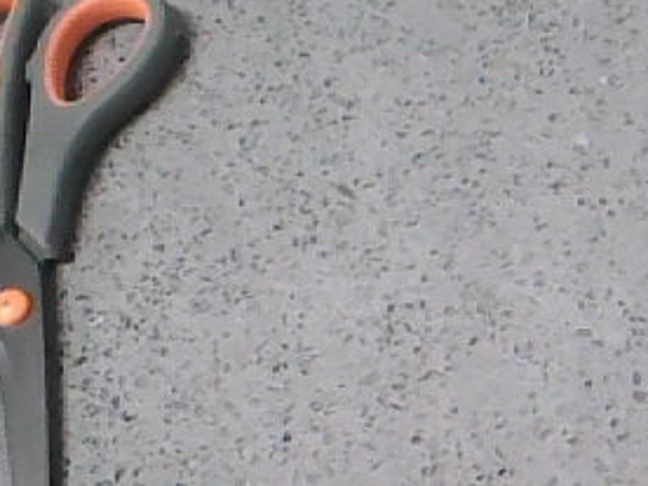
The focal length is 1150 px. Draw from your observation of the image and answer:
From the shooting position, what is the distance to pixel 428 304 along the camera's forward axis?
10.75 inches

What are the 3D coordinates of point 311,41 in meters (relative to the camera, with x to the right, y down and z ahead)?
(-0.004, -0.058, 0.336)

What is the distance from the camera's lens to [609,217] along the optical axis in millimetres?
273

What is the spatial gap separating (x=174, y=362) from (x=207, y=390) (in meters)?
0.013

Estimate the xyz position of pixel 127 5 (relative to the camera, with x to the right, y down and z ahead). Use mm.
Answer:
(-57, -70, 348)

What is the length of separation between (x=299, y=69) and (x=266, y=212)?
0.050 metres

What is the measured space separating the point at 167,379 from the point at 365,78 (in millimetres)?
101

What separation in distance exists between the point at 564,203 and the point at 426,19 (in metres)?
0.079

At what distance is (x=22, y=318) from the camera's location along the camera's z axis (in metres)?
0.295

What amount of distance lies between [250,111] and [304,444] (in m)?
0.106

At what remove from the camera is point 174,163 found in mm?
322

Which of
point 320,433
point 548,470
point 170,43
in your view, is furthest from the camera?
point 170,43

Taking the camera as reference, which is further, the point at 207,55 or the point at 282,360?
the point at 207,55

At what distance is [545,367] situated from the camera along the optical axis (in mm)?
255

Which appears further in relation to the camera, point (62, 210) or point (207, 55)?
point (207, 55)

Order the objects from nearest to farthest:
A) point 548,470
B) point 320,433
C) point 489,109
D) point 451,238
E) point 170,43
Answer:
point 548,470, point 320,433, point 451,238, point 489,109, point 170,43

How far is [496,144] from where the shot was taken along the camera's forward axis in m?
0.296

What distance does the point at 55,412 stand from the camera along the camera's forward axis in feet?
0.932

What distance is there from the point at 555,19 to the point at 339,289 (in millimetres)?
101

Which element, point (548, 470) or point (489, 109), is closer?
point (548, 470)

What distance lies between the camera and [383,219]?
0.292 metres

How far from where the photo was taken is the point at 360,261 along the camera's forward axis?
0.938ft

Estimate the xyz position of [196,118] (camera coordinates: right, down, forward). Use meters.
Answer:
(-0.036, -0.035, 0.330)
